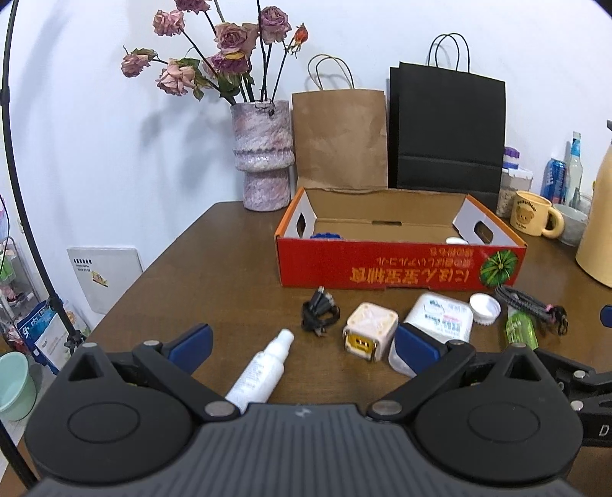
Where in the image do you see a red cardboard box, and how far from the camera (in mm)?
(398,264), 328 mm

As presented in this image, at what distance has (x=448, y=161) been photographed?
1.728 ft

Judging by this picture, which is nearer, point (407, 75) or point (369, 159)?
point (407, 75)

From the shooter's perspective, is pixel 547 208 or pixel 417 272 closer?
pixel 417 272

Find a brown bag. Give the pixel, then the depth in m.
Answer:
(340, 138), 0.579 m

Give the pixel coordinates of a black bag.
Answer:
[448,130]

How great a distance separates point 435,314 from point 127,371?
0.244 m

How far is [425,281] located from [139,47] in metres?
0.898

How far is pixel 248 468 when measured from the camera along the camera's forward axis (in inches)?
1.60

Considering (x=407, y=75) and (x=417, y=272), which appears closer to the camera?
(x=417, y=272)

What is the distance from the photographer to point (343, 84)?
578 mm

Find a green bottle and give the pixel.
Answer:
(520, 329)

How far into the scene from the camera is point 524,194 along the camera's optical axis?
1.718 feet

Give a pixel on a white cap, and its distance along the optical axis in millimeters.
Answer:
[485,309], 279 millimeters

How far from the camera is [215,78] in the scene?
50.5cm

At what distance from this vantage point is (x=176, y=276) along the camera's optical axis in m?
0.398

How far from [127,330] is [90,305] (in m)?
1.070

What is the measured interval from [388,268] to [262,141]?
1.221ft

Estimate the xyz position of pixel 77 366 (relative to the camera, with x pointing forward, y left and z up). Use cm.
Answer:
(6.6, 7.4, -3.6)

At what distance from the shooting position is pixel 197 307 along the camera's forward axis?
1.099 ft

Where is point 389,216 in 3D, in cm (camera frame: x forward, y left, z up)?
(53.5, -16.6, 7.6)

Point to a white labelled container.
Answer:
(440, 319)

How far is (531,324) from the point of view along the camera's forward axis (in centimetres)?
22.4
